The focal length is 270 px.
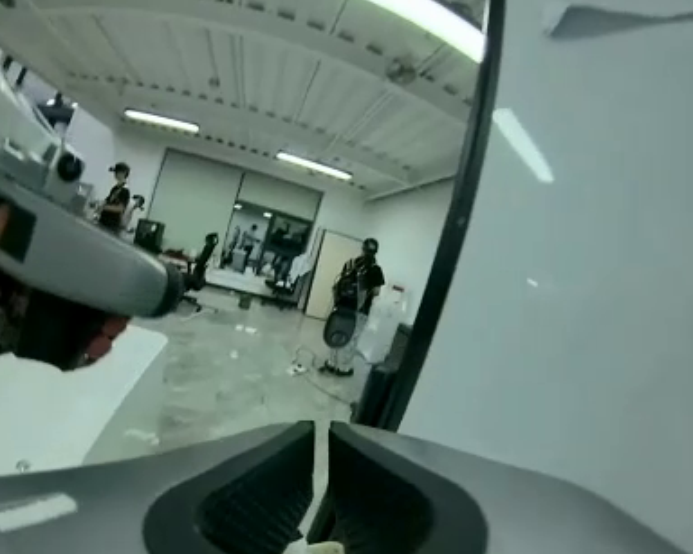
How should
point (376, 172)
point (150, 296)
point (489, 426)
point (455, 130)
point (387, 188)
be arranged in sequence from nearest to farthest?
point (150, 296)
point (489, 426)
point (455, 130)
point (376, 172)
point (387, 188)

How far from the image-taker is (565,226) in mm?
110

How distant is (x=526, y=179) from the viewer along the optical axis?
0.134 meters

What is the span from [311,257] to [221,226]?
5.464 feet

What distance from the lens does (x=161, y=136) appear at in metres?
3.916

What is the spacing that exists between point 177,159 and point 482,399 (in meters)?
5.320

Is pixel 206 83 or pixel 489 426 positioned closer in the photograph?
pixel 489 426

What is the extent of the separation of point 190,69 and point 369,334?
3.828 m

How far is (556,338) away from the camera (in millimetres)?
103

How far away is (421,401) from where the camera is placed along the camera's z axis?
0.165 meters

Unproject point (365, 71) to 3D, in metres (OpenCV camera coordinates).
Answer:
(0.158, -1.587, 1.835)

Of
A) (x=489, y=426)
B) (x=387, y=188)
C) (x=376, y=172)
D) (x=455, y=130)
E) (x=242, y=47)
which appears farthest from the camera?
(x=387, y=188)

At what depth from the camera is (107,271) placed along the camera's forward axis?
8.3cm

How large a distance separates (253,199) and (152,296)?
183.90 inches

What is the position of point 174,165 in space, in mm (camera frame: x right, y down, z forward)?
(-2935, -1965, 4029)

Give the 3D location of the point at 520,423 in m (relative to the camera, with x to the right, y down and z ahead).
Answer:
(0.083, 0.067, 0.106)

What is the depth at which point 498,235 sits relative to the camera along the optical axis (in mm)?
145

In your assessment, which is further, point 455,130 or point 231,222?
point 231,222

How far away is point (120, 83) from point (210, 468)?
15.866ft

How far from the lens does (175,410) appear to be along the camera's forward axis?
1574mm

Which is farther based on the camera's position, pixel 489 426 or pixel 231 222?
pixel 231 222

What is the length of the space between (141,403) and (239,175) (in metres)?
4.094

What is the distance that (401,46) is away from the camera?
167.9 centimetres
